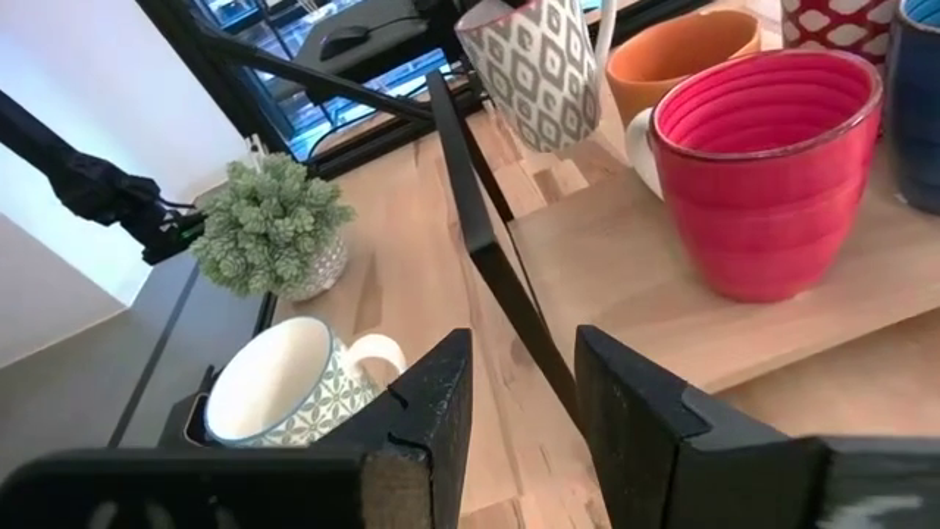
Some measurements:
Query: What is the direct line distance between the green spiky plant ball located at x=279, y=213 and the green-patterned mug located at x=291, y=387?
Result: 7.2in
Query: Ignore everything else; how wide is the green spiky plant ball?
Result: 4.0in
Query: Compute the depth of the green-patterned mug located at x=291, y=387 in camera coordinates.
Result: 12.2in
Query: Between the green spiky plant ball and the red mug located at x=749, y=115, which is at greater depth?
Result: the green spiky plant ball
